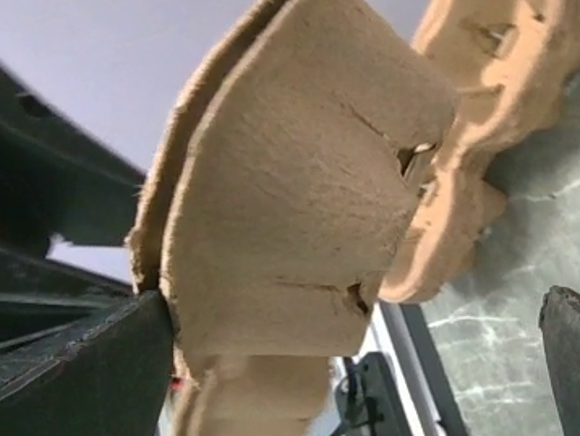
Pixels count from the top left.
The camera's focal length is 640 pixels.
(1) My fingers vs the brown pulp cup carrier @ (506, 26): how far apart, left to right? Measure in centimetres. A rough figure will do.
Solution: right: 8
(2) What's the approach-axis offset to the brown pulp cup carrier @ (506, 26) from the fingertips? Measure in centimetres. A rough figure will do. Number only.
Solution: 25
